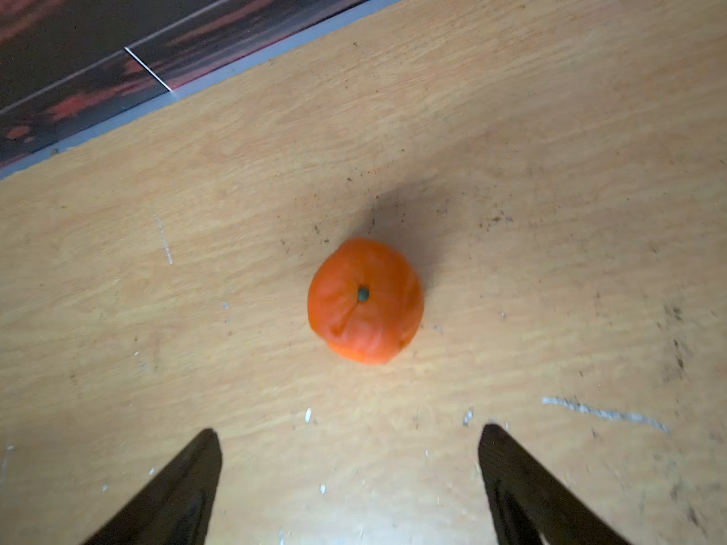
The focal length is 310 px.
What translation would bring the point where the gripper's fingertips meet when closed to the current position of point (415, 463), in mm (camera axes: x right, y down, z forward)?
(35, 66, 109)

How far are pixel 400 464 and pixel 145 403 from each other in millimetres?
211

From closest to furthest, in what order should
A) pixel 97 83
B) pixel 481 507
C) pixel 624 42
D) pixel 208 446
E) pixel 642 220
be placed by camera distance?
1. pixel 208 446
2. pixel 481 507
3. pixel 642 220
4. pixel 624 42
5. pixel 97 83

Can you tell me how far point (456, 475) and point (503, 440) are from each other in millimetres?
130

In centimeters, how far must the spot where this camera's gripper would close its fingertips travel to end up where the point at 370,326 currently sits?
7.3

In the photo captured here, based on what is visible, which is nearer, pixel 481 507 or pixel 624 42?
pixel 481 507

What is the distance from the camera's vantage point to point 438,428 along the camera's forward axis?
0.206 metres

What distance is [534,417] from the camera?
20.0cm

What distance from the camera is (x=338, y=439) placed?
213mm

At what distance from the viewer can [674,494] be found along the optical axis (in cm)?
18.3

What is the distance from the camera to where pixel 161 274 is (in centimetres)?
26.6

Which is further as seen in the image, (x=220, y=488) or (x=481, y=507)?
(x=220, y=488)

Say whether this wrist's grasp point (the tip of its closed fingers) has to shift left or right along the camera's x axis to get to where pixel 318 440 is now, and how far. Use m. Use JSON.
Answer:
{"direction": "left", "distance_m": 0.030}

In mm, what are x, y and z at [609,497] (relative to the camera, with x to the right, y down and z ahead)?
(140, 121, 186)

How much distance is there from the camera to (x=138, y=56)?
0.919ft

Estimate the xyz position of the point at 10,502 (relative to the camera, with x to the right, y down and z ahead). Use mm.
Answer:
(-308, 188, 243)

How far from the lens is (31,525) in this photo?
236 mm

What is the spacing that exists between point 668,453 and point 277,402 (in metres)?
0.240

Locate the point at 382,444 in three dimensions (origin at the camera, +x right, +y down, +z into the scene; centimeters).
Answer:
(1.2, 10.9, 20.9)

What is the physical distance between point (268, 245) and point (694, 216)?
0.294 metres

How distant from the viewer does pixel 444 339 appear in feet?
0.710

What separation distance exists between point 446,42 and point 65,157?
1.379ft

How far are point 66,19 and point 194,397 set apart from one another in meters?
0.319

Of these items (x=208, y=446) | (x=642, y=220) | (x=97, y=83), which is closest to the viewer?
(x=208, y=446)

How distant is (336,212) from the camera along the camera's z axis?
25.0 centimetres

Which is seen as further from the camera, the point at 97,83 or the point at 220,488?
the point at 97,83

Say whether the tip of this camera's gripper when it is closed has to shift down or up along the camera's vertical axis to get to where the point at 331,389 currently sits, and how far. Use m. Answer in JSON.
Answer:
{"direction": "down", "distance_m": 0.029}
